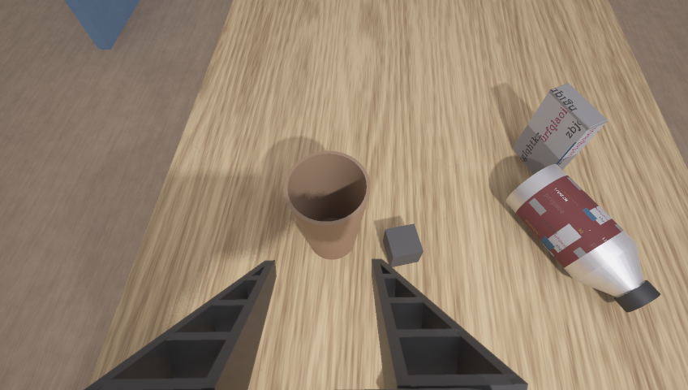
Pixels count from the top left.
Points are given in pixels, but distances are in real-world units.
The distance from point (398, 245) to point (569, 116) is 198mm.
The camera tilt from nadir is 30 degrees.
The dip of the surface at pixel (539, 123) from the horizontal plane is 90 degrees.
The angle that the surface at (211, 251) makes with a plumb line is 90 degrees.
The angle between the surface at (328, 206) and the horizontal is 84 degrees.
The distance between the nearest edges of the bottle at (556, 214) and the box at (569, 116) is 5mm.
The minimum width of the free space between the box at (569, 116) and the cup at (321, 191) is 202mm.
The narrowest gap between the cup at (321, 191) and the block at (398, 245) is 25mm.
